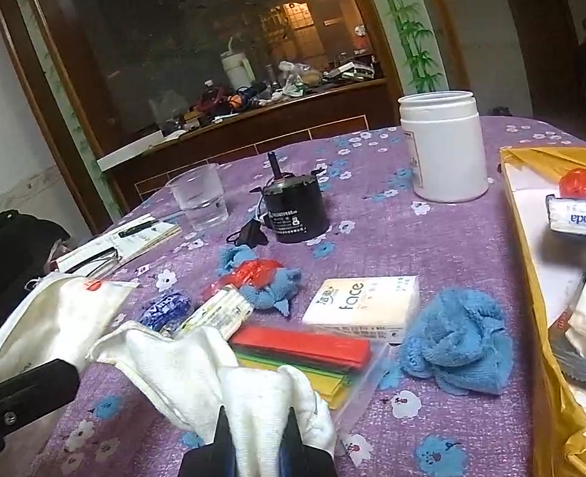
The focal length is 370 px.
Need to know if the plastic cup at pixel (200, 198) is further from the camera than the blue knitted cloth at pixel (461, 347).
yes

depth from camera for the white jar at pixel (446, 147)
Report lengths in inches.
13.2 inches

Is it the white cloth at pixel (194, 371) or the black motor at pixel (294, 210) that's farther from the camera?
the black motor

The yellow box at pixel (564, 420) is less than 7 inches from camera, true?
yes

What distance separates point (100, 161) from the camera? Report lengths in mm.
1431 millimeters

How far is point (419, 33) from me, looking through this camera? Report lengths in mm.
1204 millimeters

